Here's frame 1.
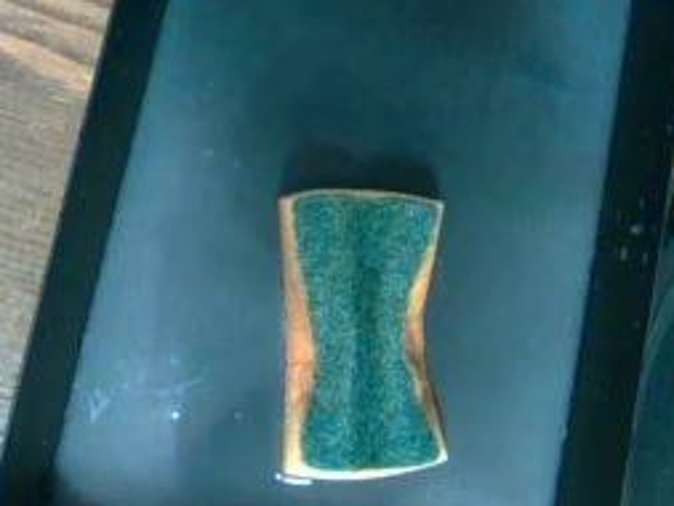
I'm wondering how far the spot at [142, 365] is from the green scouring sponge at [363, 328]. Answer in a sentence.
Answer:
The distance separating the green scouring sponge at [363, 328] and the spot at [142, 365] is roughly 77 millimetres.
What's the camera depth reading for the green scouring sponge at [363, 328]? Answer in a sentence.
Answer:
By my estimate, the green scouring sponge at [363, 328] is 276 millimetres from the camera.
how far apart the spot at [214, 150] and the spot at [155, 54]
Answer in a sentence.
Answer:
Going straight from the spot at [214, 150] to the spot at [155, 54] covers 40 millimetres.
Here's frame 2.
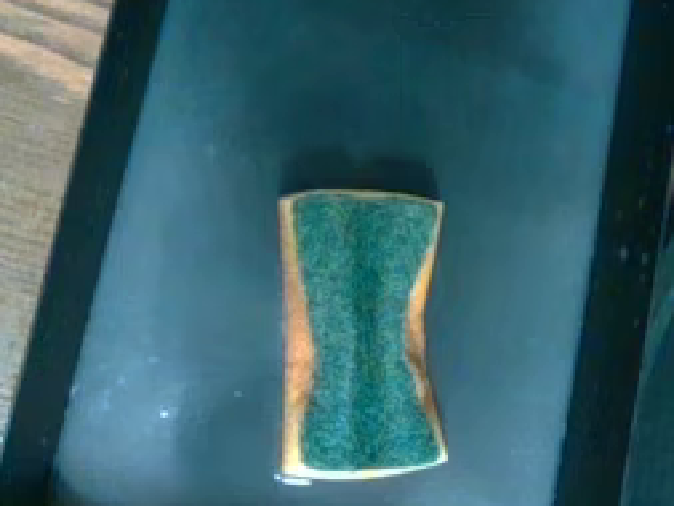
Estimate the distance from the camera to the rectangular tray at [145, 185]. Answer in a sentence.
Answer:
By my estimate, the rectangular tray at [145, 185] is 303 millimetres from the camera.
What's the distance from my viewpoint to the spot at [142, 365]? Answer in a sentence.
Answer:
Seen from the camera, the spot at [142, 365] lies at a depth of 295 millimetres.
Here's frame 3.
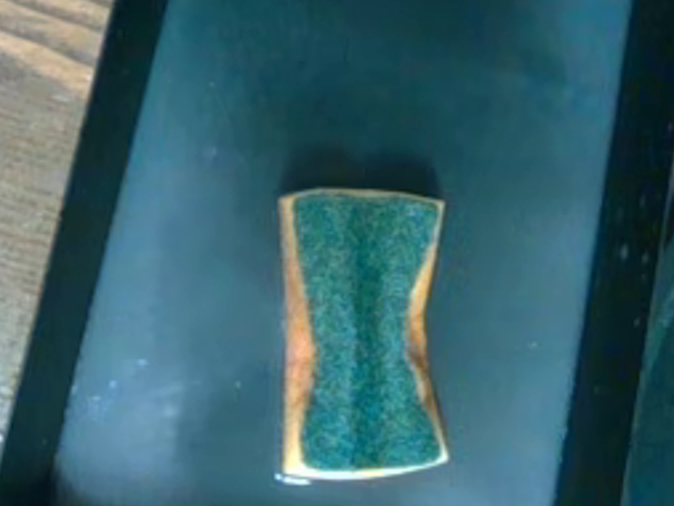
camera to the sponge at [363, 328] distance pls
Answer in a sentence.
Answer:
In this image, the depth of the sponge at [363, 328] is roughly 276 millimetres.
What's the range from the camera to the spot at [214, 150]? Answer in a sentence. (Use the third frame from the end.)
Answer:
By my estimate, the spot at [214, 150] is 307 millimetres from the camera.
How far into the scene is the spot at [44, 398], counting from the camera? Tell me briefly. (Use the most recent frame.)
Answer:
The spot at [44, 398] is at a depth of 274 millimetres.
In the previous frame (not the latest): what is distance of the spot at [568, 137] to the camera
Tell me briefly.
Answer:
The spot at [568, 137] is at a depth of 321 millimetres.
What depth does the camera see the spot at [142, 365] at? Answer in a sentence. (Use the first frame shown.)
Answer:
The spot at [142, 365] lies at roughly 295 millimetres from the camera.
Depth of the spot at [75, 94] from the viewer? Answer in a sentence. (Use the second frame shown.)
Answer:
The spot at [75, 94] appears at a camera distance of 306 millimetres.
